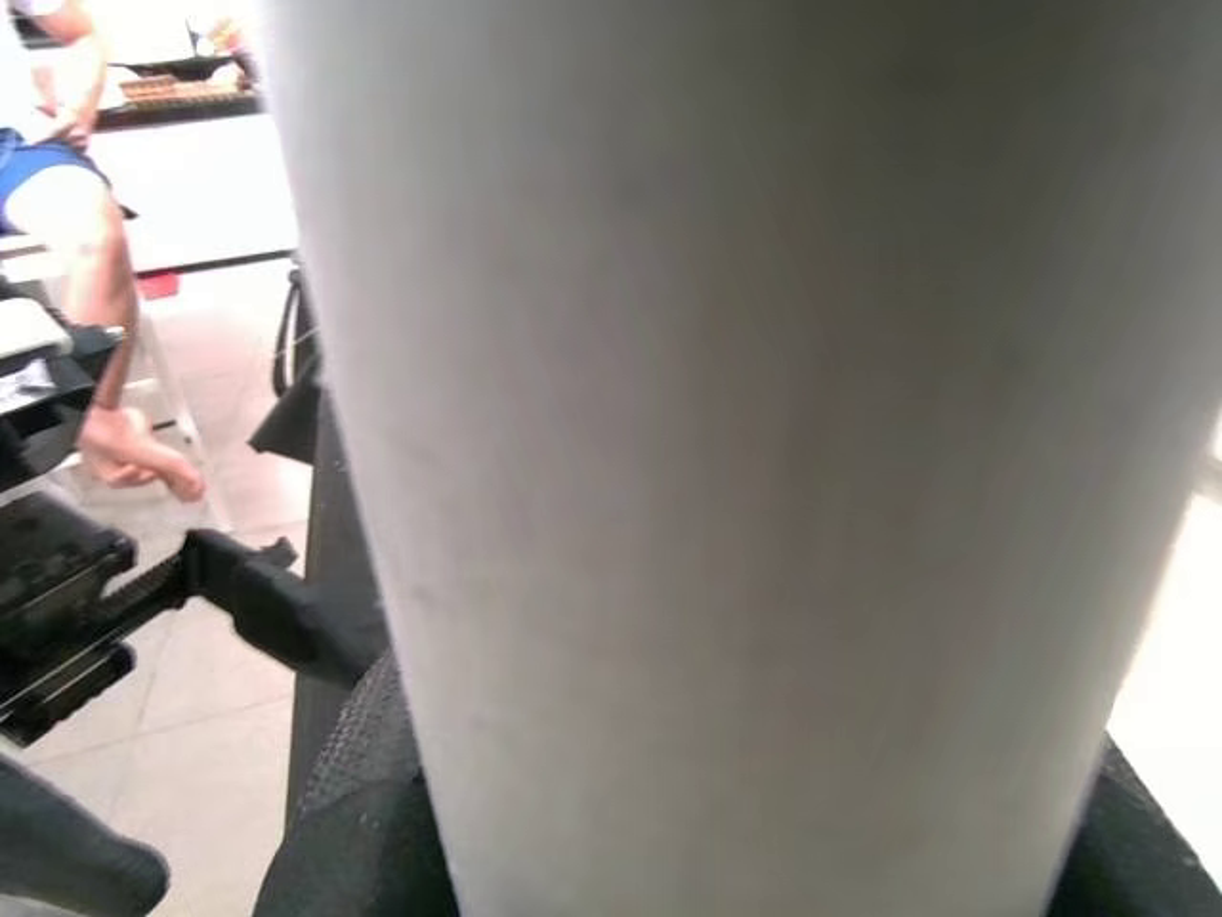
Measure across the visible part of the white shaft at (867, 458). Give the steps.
True size ≈ 5.3 cm
Edges: (350, 458), (1196, 458)
Apparent size = 1196 - 350 = 846 px
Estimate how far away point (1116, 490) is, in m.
0.044
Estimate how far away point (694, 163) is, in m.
0.036
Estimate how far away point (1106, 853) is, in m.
0.061
